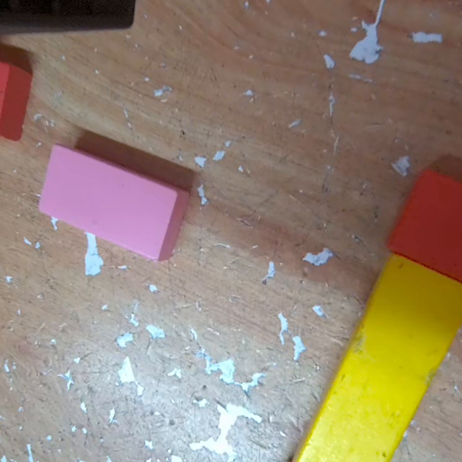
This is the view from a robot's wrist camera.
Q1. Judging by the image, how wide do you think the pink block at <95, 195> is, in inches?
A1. 1.1

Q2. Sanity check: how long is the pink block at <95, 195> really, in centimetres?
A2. 6.3

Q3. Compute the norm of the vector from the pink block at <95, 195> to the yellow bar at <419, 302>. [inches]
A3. 5.2

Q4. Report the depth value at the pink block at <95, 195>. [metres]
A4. 0.185

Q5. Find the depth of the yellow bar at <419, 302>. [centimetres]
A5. 15.6

